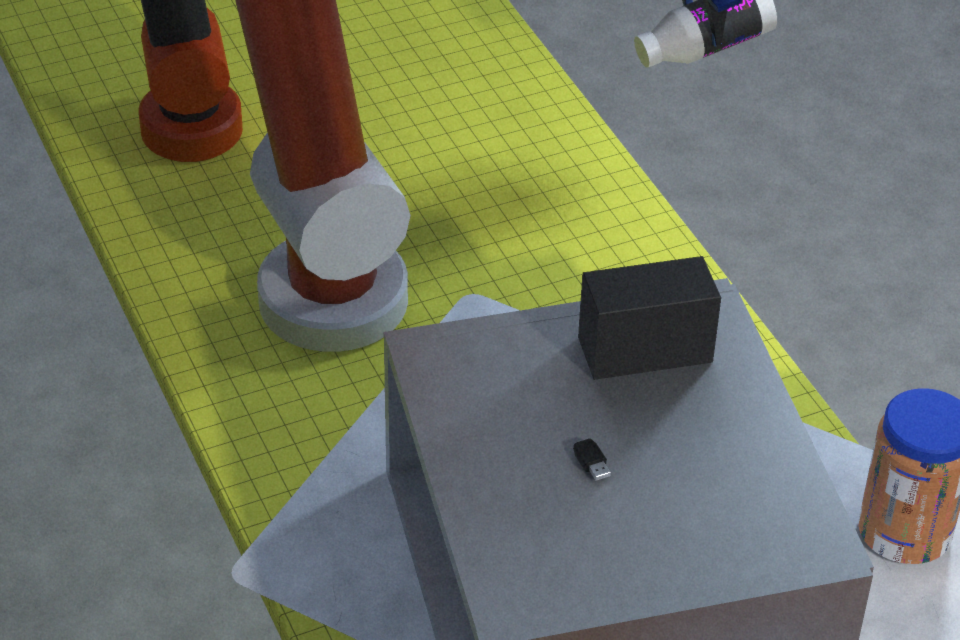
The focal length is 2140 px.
- the box near (648, 317) further than 2 meters from cam
- Nope
- Depth of the plug near (591, 458) from the viewer, in m?
- 1.57 meters
- Tell me how far into the scene the bottle near (695, 32) sits, measured from the camera. In m, please.
- 1.91 meters
- Do you think the surface at (192, 463) or the surface at (323, 261) is closer to the camera?
- The surface at (323, 261)
- The surface at (898, 532) — depth, in m?
- 1.70 meters
- does the surface at (190, 465) sit closer to the lens than the jar near (914, 478) does
- Nope
- How far does the camera sit from the surface at (772, 487), in m?
- 1.57 meters
- In terms of distance to the camera, which is greater: the surface at (815, 93) or the surface at (271, 372)?
- The surface at (815, 93)
